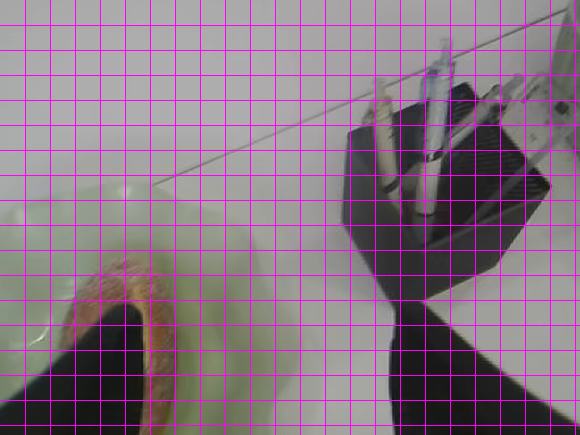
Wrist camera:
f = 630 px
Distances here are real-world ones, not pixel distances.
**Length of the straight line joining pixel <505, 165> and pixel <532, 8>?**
roughly 227 mm

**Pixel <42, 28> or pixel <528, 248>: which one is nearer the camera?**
Pixel <528, 248>, I think.

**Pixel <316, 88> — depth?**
Pixel <316, 88> sits about 464 mm away.

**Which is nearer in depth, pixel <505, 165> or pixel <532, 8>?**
It's pixel <505, 165>.

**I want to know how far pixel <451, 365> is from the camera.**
That's 96 mm.

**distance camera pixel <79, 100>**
The camera is 468 mm from pixel <79, 100>.

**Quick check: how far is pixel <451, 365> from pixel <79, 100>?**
That's roughly 430 mm.

